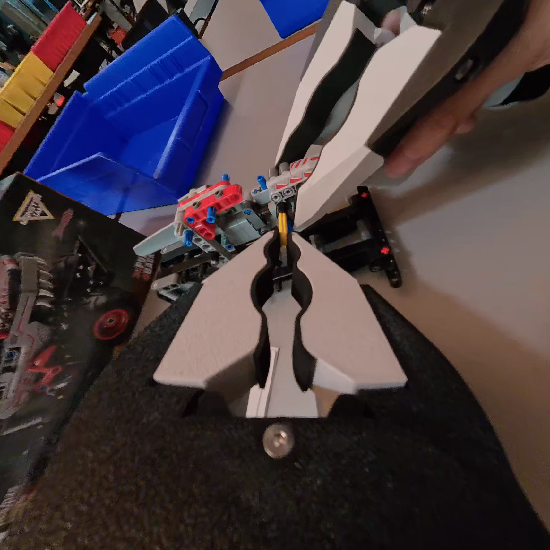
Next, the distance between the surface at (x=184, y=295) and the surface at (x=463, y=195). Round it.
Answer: approx. 18 cm
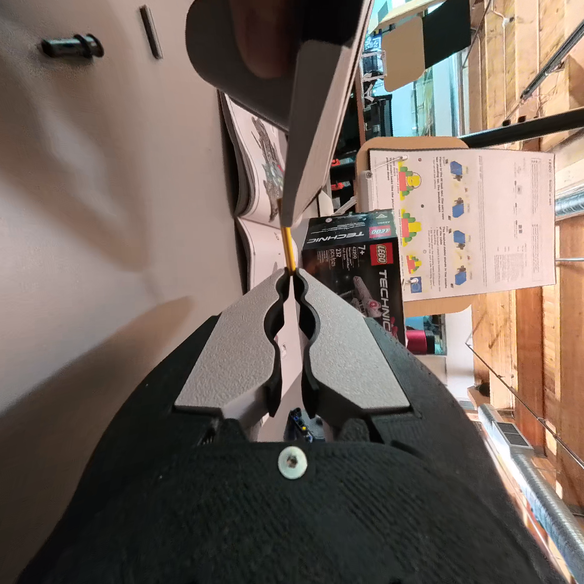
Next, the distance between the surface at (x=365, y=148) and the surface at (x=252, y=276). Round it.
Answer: approx. 38 cm
